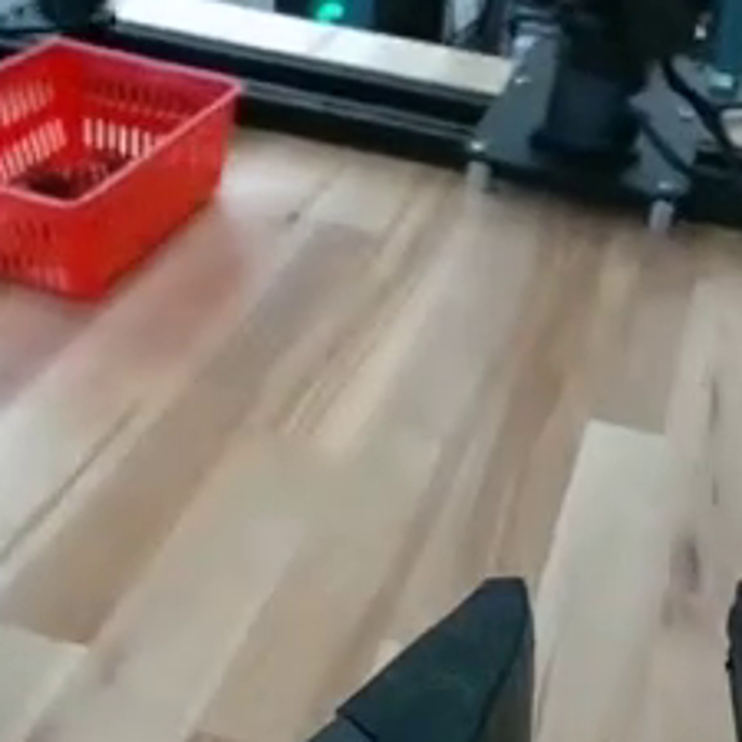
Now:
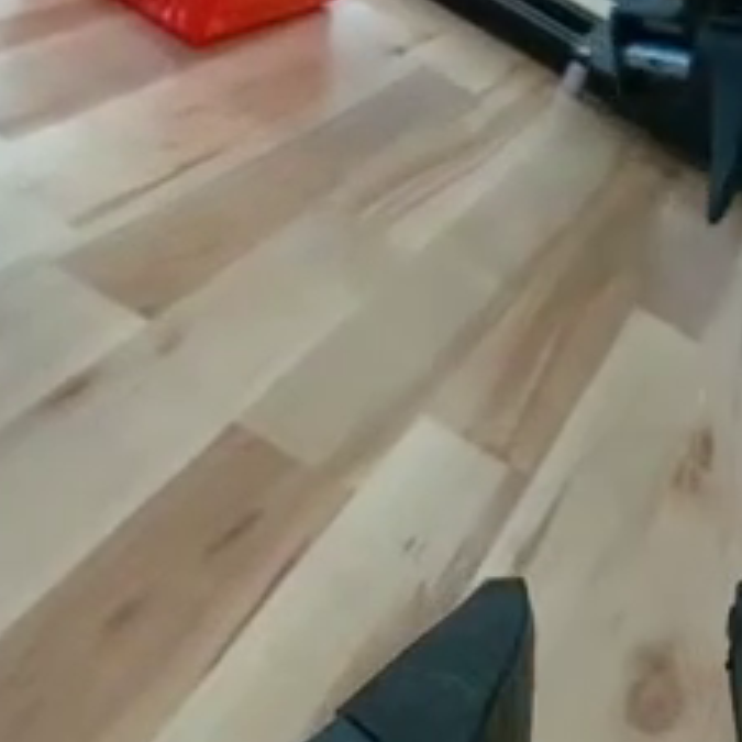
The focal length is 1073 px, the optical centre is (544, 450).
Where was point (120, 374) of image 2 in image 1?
[68, 722]
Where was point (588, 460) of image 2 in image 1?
[568, 626]
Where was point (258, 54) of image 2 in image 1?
[153, 282]
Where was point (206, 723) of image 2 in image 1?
out of view
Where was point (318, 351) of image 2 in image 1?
[266, 610]
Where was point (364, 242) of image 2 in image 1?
[293, 459]
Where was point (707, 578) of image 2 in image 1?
[719, 721]
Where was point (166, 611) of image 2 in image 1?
out of view
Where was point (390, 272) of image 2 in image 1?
[326, 483]
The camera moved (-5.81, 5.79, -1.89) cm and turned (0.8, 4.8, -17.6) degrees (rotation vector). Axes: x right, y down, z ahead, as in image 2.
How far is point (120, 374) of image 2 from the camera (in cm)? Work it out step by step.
Same point in image 1: (68, 722)
Lens distortion: small
Corrected for the turn = (68, 722) rotated by (-0.8, -4.8, 17.6) degrees = (-111, 572)
Shift in x = -111 - 120 = -231 px
Pixels from centre = -111 - 544 = -655 px
Depth = (focal length * move right - pixels from centre * move ahead) / shift = (1073 * (-5.81) - (-655) * (-1.89)) / (-231) = (-6234.13 - 1237.95) / (-231) = -7472.08 / (-231) = 32.3 cm
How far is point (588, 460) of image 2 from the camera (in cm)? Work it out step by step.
Same point in image 1: (568, 626)
Lens distortion: small
Corrected for the turn = (568, 626) rotated by (-0.8, -4.8, 17.6) degrees = (422, 627)
Shift in y = 627 - 460 = 167 px
Pixels from centre = 627 - 450 = 177 px
Depth = (focal length * move down - pixels from centre * move ahead) / shift = (1073 * 5.79 - 177 * (-1.89)) / 167 = (6212.67 - (-334.53)) / 167 = 6547.2 / 167 = 39.2 cm
